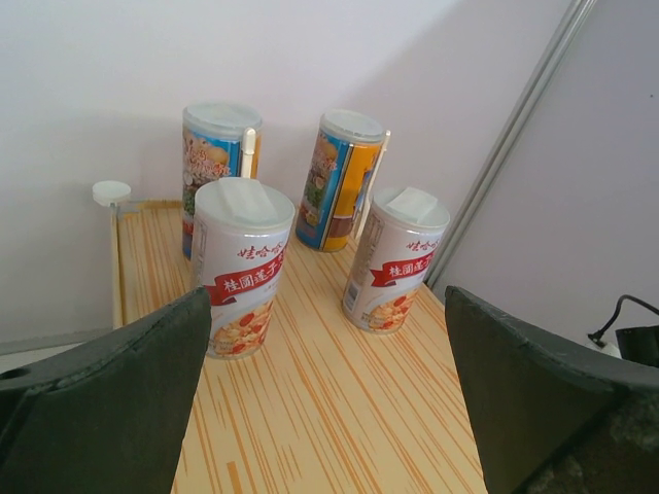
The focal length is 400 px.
(1) Width of the white-red can seen at (x=406, y=225) please. [millimetres] No need to be exact.
Solution: 61
(2) Could you check which is nearer to the camera, the white-red can seen at (x=406, y=225) or the white lid seen at (x=346, y=124)?
Solution: white-red can
(3) How far does the white-red can seen at (x=406, y=225) extend at its longest? [millimetres] No need to be exact.
Solution: 133
